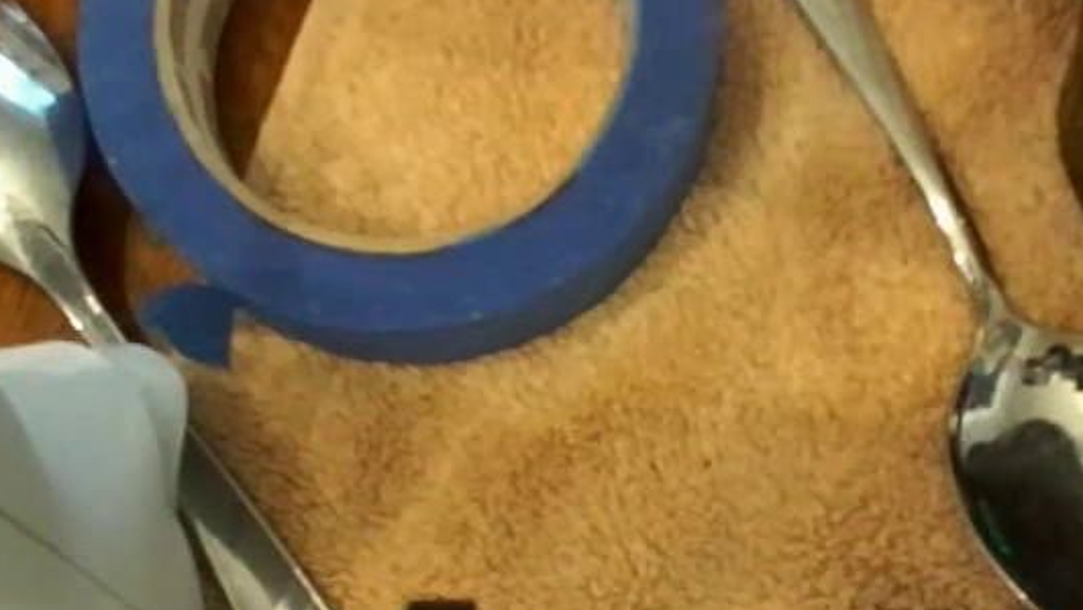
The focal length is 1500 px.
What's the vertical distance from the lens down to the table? About 26.6 centimetres.
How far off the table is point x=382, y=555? About 0.0 centimetres.
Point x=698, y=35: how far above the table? About 3.1 centimetres.
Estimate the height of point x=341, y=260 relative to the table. About 2.9 centimetres.
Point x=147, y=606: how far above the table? About 3.9 centimetres.
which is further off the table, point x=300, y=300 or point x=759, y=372 Point x=300, y=300.
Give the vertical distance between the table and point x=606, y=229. About 2.9 centimetres.
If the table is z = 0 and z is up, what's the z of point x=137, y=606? About 4.1 centimetres.
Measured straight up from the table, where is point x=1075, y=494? About 1.8 centimetres.
